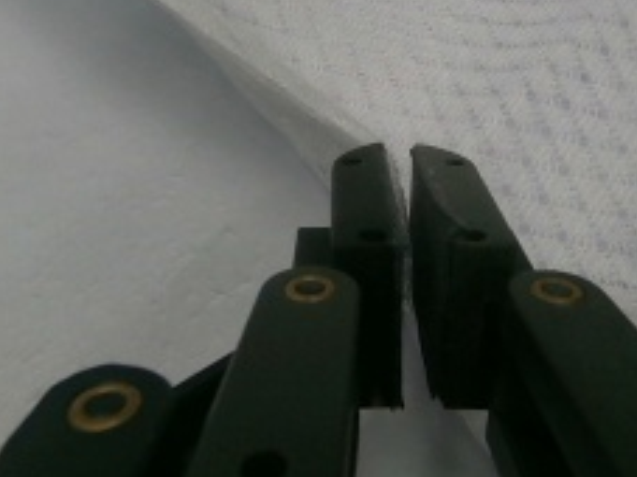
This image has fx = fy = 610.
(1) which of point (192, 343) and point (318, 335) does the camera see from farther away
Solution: point (192, 343)
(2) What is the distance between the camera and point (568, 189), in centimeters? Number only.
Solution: 12.1
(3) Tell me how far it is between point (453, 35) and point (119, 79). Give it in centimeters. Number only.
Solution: 7.4
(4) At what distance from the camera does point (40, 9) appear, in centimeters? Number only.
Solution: 14.0
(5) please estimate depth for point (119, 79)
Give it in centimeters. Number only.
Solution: 13.3
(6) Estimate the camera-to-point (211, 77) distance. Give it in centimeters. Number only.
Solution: 13.1
